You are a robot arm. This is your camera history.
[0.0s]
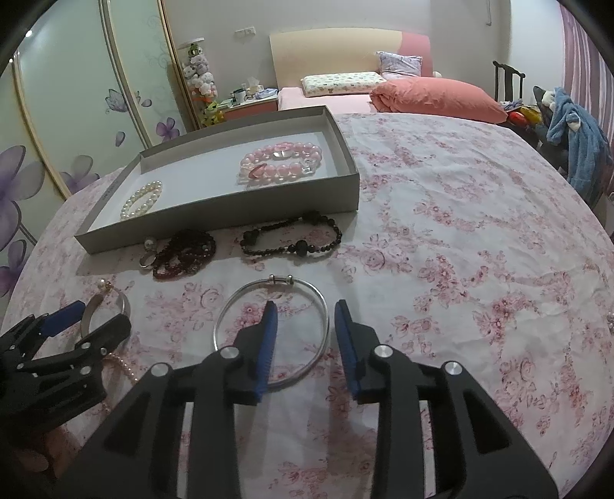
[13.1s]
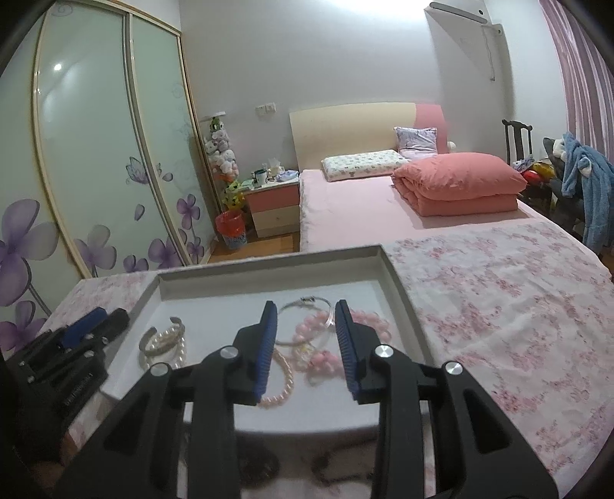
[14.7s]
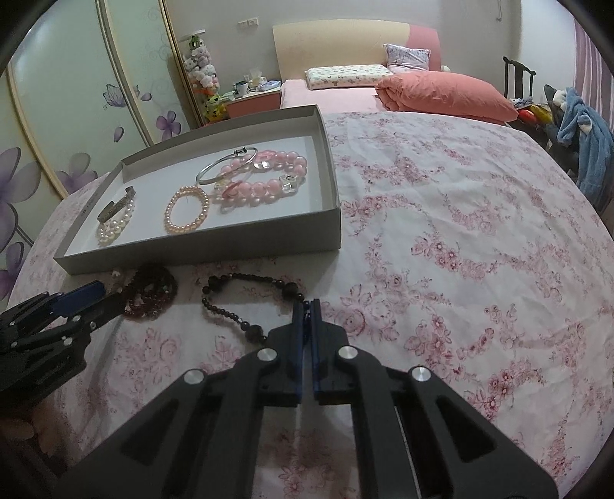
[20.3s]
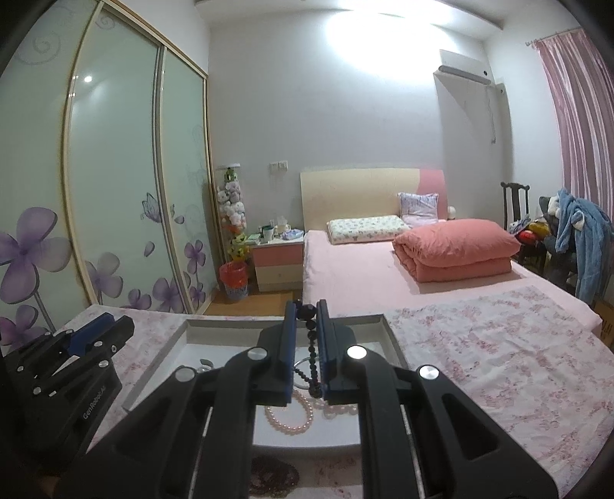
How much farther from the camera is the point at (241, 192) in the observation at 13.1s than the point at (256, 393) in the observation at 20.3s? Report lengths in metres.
1.847 m.
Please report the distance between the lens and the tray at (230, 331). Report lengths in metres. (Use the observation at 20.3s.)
0.350 m.
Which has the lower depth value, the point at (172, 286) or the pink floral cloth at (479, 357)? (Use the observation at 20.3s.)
The pink floral cloth at (479, 357).
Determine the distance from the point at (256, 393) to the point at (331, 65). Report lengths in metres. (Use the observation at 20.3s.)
2.622 m.
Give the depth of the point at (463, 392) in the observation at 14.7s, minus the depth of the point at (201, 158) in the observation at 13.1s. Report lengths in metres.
-1.871 m.
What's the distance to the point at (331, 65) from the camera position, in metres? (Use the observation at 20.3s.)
1.839 m.
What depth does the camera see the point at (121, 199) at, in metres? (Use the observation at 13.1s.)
0.994 m.
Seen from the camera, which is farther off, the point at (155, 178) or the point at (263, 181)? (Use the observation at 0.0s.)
The point at (155, 178).
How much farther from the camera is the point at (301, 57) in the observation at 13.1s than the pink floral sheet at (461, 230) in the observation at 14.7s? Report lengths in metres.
1.437 m.
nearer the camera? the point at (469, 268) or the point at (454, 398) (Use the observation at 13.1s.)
The point at (454, 398).
